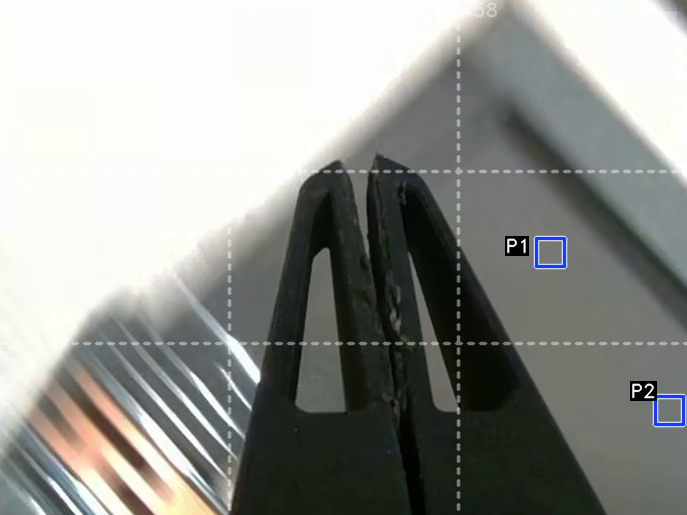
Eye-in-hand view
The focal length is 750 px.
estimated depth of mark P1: 17.4 inches
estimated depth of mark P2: 18.6 inches
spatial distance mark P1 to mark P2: 5.1 inches
